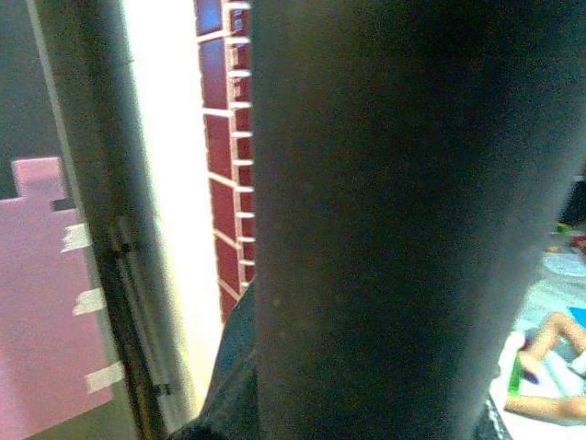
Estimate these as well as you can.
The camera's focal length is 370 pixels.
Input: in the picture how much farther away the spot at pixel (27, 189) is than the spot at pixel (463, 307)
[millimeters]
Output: 392
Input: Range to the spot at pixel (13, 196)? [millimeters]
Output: 449
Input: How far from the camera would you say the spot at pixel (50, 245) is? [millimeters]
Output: 485
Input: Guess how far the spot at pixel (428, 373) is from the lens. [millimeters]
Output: 68
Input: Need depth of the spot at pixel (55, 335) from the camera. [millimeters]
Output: 517
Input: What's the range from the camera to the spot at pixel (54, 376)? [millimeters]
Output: 530
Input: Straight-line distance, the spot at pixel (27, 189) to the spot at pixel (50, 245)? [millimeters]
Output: 77
